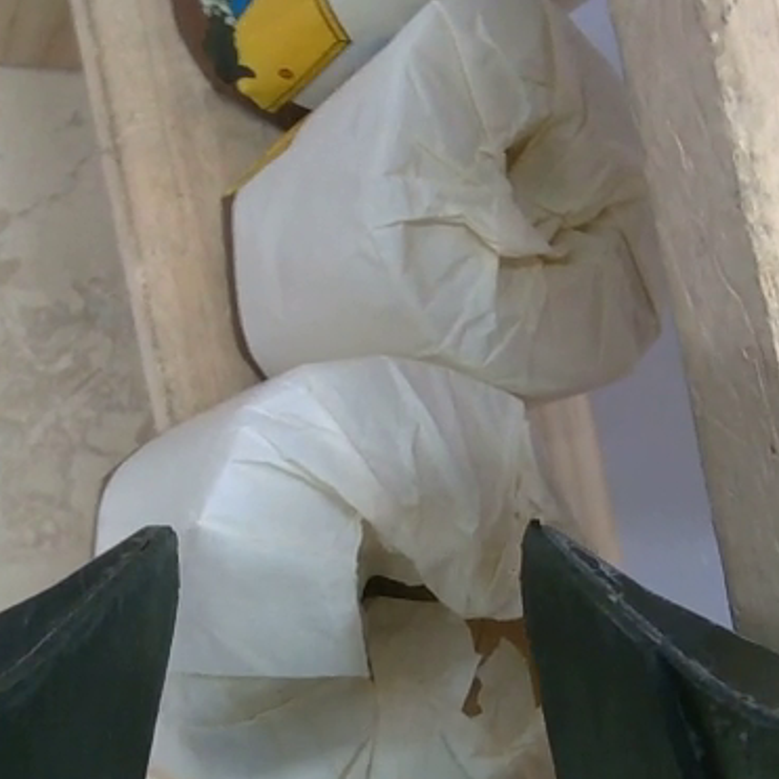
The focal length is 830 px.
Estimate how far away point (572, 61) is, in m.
0.224
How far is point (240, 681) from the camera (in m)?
0.167
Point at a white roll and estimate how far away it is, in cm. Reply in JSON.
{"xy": [452, 217], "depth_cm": 19.9}
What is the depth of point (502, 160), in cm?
21.3
